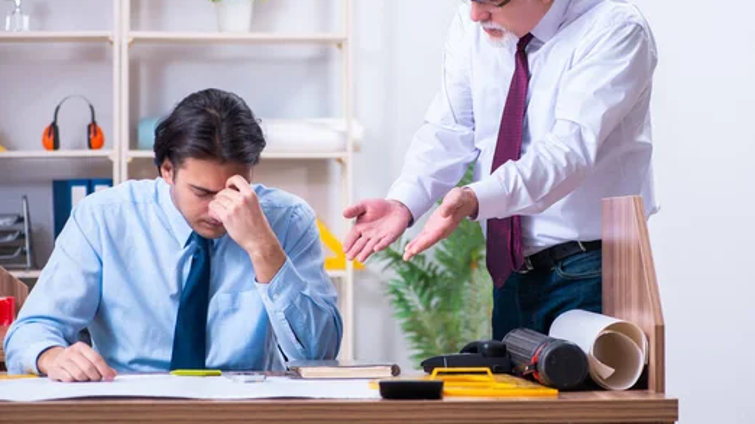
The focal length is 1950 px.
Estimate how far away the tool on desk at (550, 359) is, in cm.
364.6
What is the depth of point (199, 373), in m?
3.83
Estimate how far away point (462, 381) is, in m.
3.65
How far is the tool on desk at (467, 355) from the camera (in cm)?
382.8
